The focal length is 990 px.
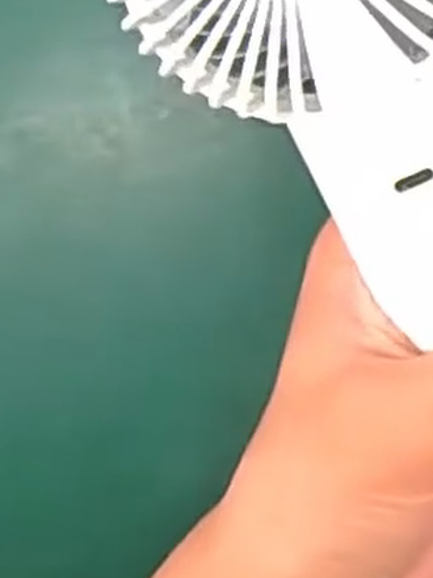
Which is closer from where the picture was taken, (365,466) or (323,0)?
(323,0)

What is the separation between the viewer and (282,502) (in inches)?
9.04

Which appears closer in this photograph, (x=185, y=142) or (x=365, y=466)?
(x=365, y=466)

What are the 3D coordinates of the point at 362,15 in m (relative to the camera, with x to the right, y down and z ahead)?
(0.028, -0.052, 0.187)

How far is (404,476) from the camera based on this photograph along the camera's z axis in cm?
20.2

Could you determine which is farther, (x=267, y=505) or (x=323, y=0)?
(x=267, y=505)

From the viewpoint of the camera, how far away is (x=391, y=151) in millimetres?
200

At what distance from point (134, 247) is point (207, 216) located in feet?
0.08

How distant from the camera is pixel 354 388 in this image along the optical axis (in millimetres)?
213

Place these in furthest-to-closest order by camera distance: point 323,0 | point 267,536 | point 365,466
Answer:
point 267,536, point 365,466, point 323,0

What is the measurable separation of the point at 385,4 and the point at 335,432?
0.09m

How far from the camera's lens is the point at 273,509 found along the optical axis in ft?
0.76

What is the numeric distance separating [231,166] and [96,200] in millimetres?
40

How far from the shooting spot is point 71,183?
282mm

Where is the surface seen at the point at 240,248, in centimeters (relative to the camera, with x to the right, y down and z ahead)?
(0.7, -1.1, 28.0)

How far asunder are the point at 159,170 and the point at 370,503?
11.7cm

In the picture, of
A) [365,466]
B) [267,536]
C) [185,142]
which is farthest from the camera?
[185,142]

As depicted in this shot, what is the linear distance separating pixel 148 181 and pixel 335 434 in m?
0.10

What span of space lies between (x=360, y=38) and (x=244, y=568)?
12.5cm

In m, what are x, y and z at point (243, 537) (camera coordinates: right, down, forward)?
(0.006, 0.059, 0.240)

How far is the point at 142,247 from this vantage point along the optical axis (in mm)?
284

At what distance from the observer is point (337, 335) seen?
0.736 feet

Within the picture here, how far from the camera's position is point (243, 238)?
0.28 metres
